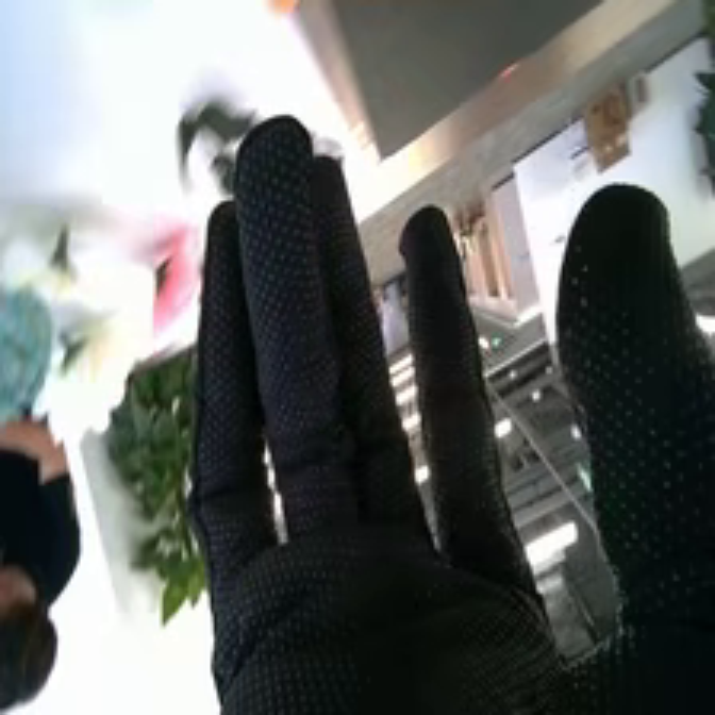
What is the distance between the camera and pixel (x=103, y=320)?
About 0.267 meters

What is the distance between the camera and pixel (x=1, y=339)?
About 0.177 meters

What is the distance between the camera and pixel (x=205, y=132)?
About 0.175 meters

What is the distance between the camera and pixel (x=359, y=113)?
About 0.229 meters

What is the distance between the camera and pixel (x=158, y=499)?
About 2.976 meters

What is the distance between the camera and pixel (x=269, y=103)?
About 0.183 meters

